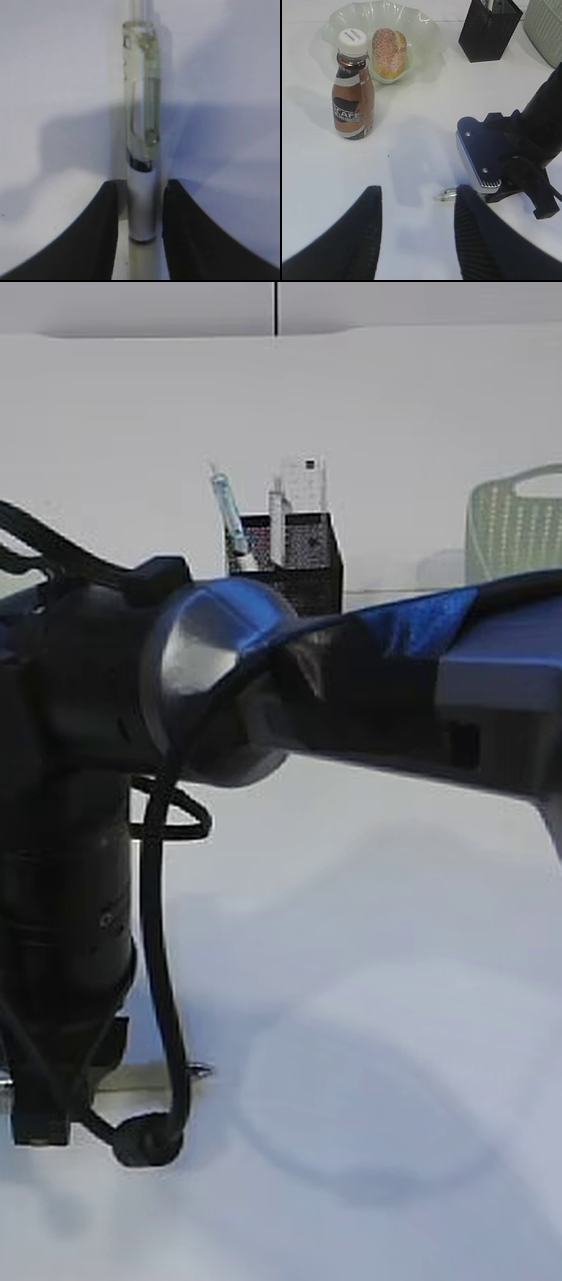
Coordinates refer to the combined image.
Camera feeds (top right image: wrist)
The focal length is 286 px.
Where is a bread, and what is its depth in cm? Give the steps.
Location: (387, 52)
Edge pixels: (389, 28), (389, 78)
Size in the image = 78 - 28 = 50 px
Actual size ~ 9.1 cm
Depth = focal length * actual size / size in the image = 286 * 9.1 / 50 = 52.1 cm
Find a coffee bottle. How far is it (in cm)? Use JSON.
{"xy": [352, 99], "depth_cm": 36.5}
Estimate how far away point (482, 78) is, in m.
0.57
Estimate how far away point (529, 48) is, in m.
0.66
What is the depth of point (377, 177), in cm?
40.3
